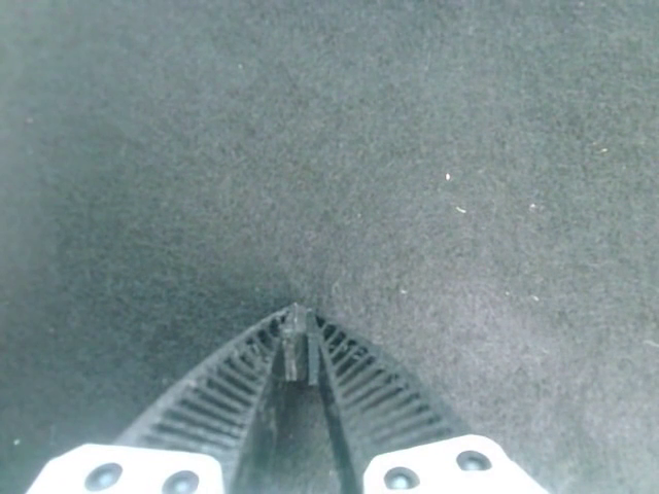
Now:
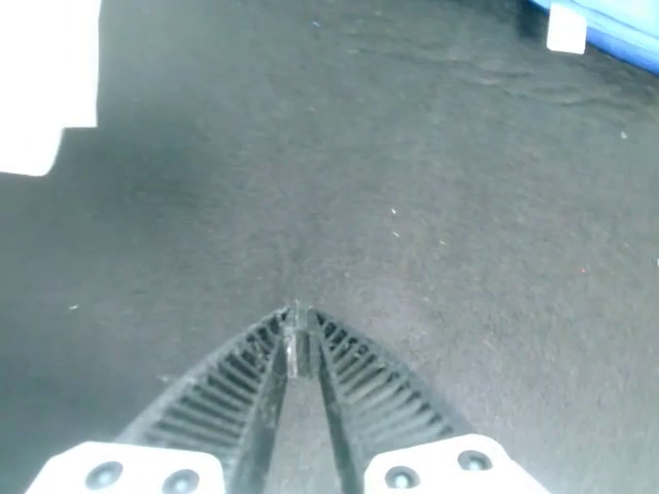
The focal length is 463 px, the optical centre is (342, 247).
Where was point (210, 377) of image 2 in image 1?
on the gripper
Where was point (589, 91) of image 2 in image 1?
out of view
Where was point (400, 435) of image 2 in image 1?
moved
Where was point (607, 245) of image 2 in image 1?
out of view
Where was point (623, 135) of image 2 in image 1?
out of view
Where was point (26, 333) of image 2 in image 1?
out of view
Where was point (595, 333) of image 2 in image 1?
out of view
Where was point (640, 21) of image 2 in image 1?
out of view
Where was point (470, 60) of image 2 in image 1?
out of view
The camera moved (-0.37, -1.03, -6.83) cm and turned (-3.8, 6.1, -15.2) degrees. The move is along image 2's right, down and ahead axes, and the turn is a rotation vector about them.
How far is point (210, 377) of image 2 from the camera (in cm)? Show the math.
Same point in image 1: it moves with the camera, so can't triangulate
Estimated depth: about 9.8 cm
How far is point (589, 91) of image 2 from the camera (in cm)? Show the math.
Same point in image 1: out of view, so can't triangulate
Estimated depth: about 21.9 cm
